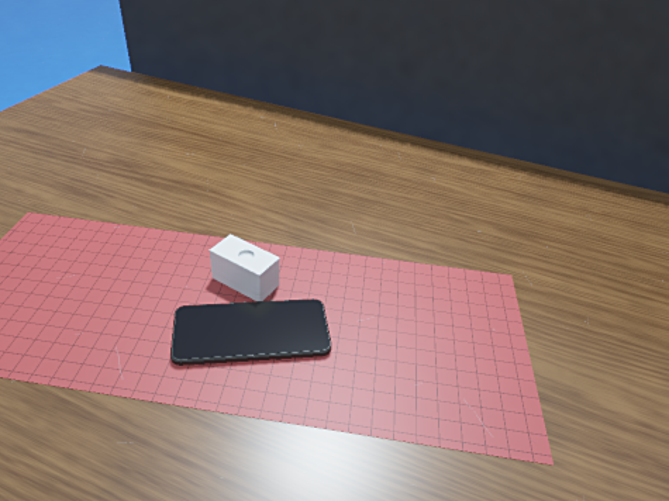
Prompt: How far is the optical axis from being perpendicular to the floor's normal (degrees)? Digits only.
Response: 39

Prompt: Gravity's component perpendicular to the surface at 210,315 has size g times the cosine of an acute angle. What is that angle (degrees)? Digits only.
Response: 0

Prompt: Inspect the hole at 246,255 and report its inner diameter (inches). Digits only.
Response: 0.6

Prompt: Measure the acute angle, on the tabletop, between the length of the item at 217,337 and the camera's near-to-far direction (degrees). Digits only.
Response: 77

